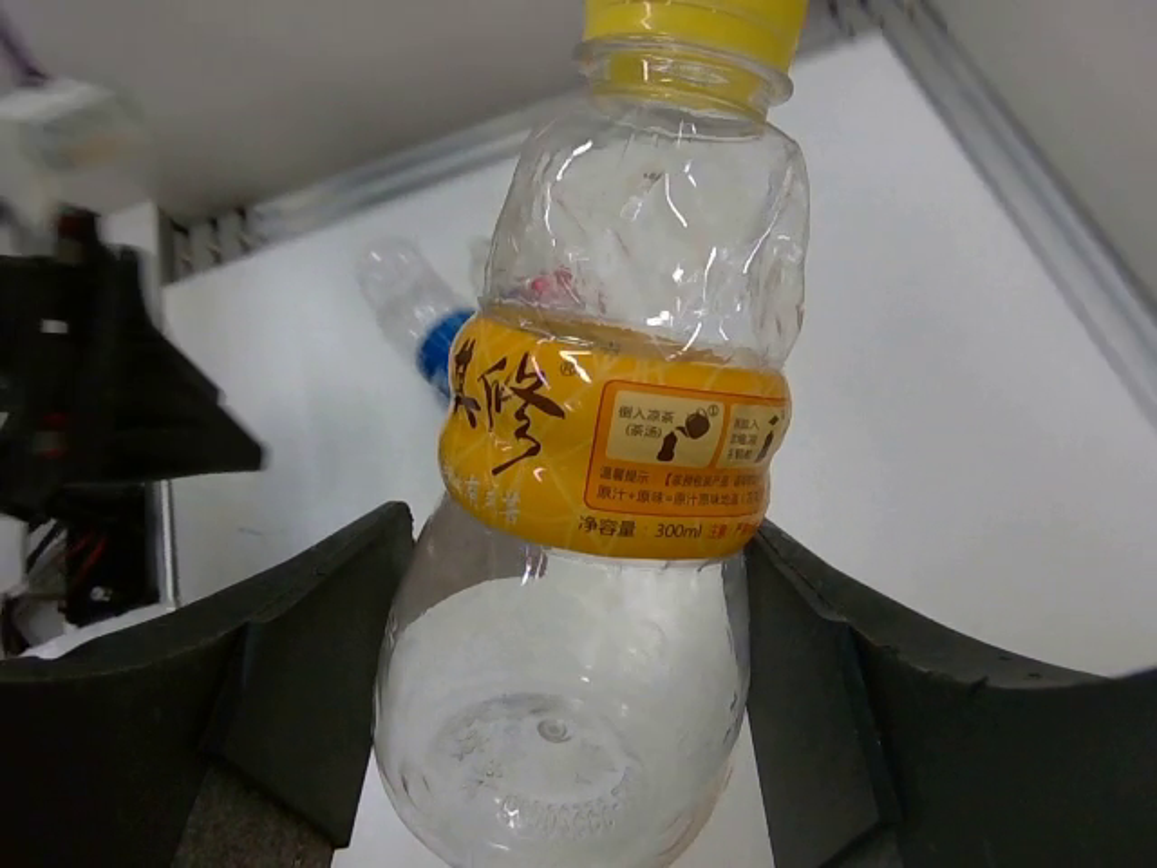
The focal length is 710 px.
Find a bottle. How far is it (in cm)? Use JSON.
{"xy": [561, 700], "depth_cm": 11.2}
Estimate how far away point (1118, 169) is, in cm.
50.7
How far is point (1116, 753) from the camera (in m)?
0.041
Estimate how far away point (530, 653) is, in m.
0.113
